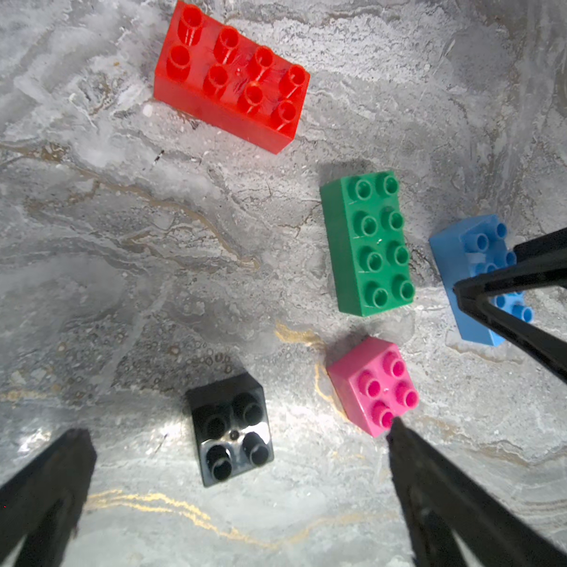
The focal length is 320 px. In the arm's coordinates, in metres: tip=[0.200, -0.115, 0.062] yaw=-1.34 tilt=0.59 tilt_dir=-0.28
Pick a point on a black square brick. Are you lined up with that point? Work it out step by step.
Black square brick: at (229, 427)
Going straight down, the gripper lands at: (216, 408)
Gap right in the image ≈ 0.005 m
Gap up in the image ≈ -0.007 m
Image right, in the arm's axes = (cos(yaw), sin(yaw)) = (cos(-1.34), sin(-1.34)) = (0.229, -0.973)
Image up, in the arm's axes = (-sin(yaw), cos(yaw)) = (0.973, 0.229)
Move = gap right × image right + gap up × image up = 0.005 × (0.229, -0.973) + (-0.007) × (0.973, 0.229) = (-0.006, -0.006) m
Goal = tip + move = (0.200, -0.115) + (-0.006, -0.006) = (0.194, -0.121) m
Distance to move = √((-0.006)² + (-0.006)²) = 0.008 m
Lined up (within 0.02 m)? 0.008 < 0.02, so yes
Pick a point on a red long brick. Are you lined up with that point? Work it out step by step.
Red long brick: at (229, 73)
Going straight down, the gripper lands at: (216, 408)
Gap right in the image ≈ 0.006 m
Gap up in the image ≈ 0.131 m
Image right, in the arm's axes = (cos(yaw), sin(yaw)) = (cos(-1.34), sin(-1.34)) = (0.229, -0.973)
Image up, in the arm's axes = (-sin(yaw), cos(yaw)) = (0.973, 0.229)
Move = gap right × image right + gap up × image up = 0.006 × (0.229, -0.973) + 0.131 × (0.973, 0.229) = (0.129, 0.024) m
Goal = tip + move = (0.200, -0.115) + (0.129, 0.024) = (0.329, -0.091) m
Distance to move = √(0.129² + 0.024²) = 0.131 m
Lined up (within 0.02 m)? 0.131 ≥ 0.02, so no
